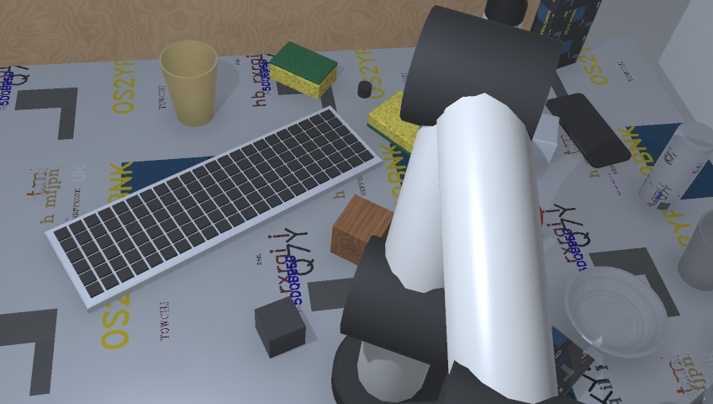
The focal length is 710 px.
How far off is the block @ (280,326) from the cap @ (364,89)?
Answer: Approximately 0.436m.
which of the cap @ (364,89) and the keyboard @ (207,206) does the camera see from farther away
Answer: The cap, by depth.
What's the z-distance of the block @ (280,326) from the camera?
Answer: It's 0.791m away.
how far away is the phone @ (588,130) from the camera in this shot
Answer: It's 1.081m away.
